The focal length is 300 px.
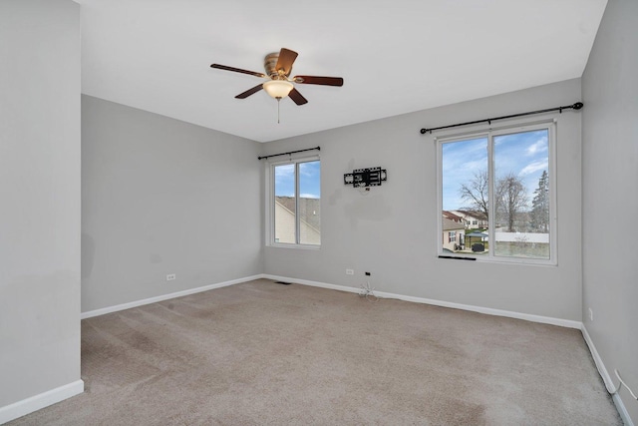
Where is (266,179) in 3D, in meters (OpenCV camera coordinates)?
(-1.07, -0.69, 6.16)

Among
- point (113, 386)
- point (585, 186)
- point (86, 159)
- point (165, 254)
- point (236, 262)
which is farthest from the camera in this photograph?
point (236, 262)

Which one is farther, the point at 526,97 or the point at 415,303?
the point at 415,303

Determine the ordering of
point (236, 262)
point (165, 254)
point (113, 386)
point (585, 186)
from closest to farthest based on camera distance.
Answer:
point (113, 386) → point (585, 186) → point (165, 254) → point (236, 262)

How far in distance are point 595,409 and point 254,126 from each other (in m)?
5.03

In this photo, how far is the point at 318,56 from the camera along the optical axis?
9.48 ft

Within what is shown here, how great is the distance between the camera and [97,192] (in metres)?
3.83

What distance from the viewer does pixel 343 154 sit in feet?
16.7

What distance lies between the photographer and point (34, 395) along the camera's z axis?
1.95m

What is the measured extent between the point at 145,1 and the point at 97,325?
131 inches

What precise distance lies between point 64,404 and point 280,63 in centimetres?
291

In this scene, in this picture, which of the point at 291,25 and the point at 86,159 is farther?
the point at 86,159

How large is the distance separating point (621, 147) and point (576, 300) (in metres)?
2.14

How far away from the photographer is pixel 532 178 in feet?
11.8

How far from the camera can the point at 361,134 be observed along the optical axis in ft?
16.1

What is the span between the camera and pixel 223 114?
4465 millimetres

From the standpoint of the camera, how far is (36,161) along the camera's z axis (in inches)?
77.0

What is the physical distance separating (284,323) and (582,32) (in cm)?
394

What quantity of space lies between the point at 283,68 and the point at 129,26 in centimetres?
125

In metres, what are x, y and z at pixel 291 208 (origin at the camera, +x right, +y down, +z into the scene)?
(-0.54, -0.10, 5.91)

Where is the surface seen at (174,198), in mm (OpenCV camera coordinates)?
(-2238, -232, 4691)

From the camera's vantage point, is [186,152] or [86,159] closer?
[86,159]

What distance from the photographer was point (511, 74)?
127 inches
